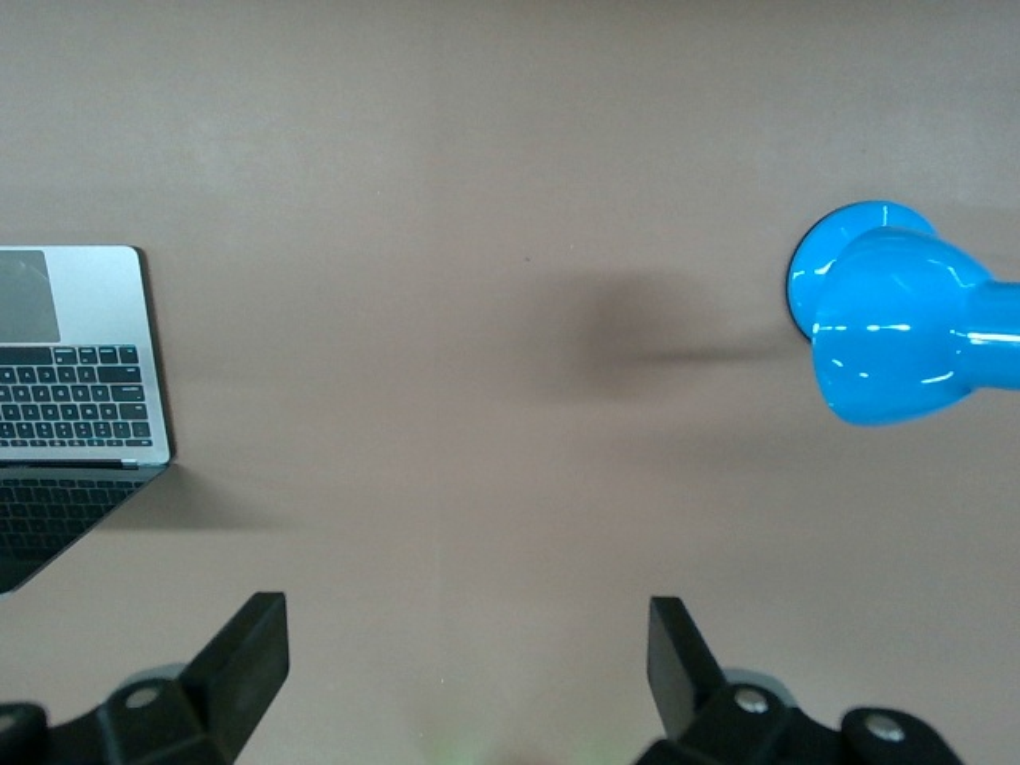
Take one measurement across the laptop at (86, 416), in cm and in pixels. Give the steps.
Physical size: about 25.6 cm
Edges: (86, 246), (86, 533)
Apparent size = 533 - 246 = 287 px
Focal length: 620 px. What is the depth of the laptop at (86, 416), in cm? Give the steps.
Distance from the camera = focal length * physical size / apparent size = 620 * 25.6 / 287 = 55.3 cm
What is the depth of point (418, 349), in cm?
58.6
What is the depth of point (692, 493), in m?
0.625
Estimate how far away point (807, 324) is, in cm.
57.4
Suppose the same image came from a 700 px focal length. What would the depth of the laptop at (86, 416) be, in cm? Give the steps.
Distance from the camera = focal length * physical size / apparent size = 700 * 25.6 / 287 = 62.4 cm
